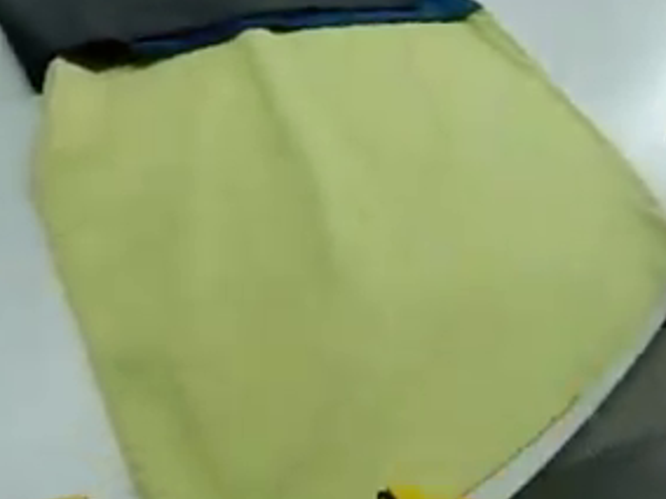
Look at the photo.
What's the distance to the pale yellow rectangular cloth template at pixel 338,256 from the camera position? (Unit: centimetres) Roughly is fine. 20
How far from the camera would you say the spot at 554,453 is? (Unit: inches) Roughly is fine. 7
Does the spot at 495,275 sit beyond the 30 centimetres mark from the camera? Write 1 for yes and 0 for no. 0
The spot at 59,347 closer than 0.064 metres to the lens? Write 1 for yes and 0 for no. 0
